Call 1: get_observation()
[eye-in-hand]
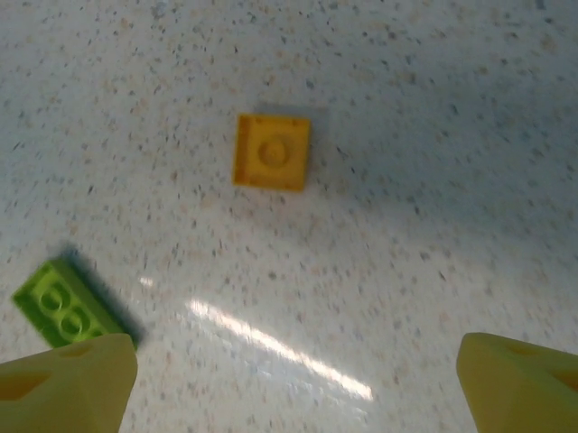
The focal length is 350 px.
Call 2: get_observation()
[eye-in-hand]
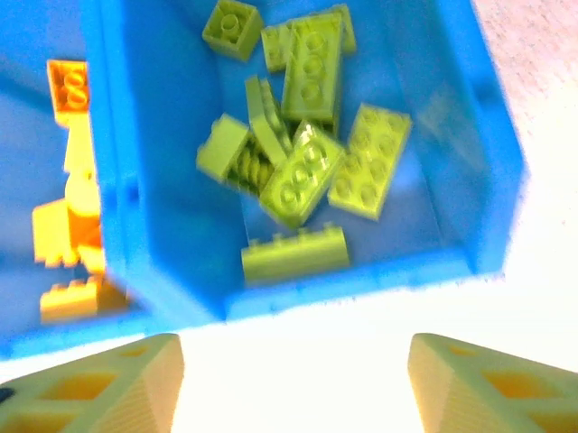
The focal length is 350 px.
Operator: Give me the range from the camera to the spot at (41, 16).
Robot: 0.240 m
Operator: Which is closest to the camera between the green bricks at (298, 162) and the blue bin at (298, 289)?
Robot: the blue bin
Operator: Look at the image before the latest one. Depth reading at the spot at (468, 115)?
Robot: 0.151 m
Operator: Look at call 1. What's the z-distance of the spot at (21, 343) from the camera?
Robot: 0.197 m
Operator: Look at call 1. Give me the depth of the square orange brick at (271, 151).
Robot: 0.153 m
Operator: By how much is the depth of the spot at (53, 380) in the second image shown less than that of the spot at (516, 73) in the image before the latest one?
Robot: 0.080 m
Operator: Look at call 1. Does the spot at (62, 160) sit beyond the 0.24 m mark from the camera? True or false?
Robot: false
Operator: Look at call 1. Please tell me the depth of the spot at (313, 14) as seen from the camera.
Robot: 0.157 m
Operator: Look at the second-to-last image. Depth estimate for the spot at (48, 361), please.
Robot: 0.074 m
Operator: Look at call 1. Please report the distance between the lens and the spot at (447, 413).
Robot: 0.164 m
